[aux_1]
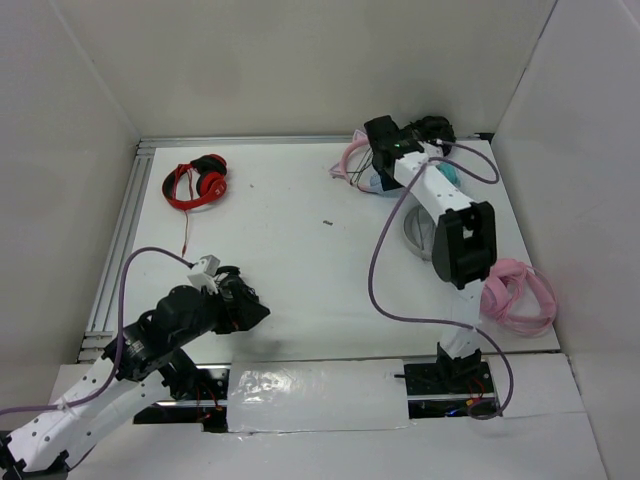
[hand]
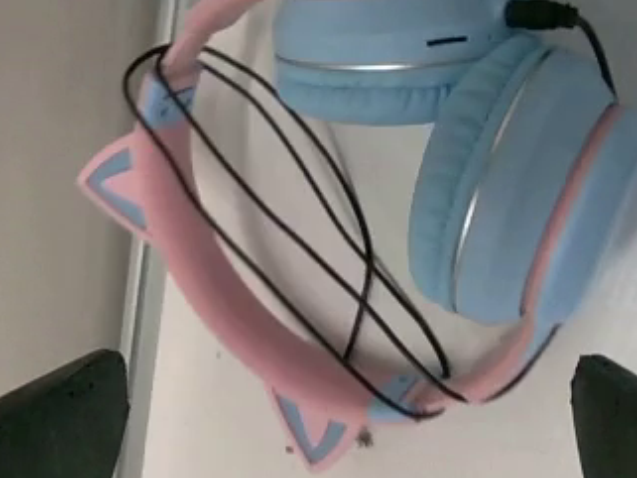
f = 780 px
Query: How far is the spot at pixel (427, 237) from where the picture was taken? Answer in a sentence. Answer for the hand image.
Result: Its depth is about 8.6 inches.
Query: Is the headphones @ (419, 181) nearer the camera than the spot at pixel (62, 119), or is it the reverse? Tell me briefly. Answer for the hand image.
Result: Should be the headphones @ (419, 181).
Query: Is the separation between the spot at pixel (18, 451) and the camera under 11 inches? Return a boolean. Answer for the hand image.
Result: true
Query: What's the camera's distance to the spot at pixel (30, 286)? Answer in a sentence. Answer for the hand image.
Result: The camera is 16.4 inches from the spot at pixel (30, 286).
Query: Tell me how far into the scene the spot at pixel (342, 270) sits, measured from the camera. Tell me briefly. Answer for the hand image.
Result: 13.5 inches from the camera.
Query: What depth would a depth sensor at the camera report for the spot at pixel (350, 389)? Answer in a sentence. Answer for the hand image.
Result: The spot at pixel (350, 389) sits about 12.9 inches away.
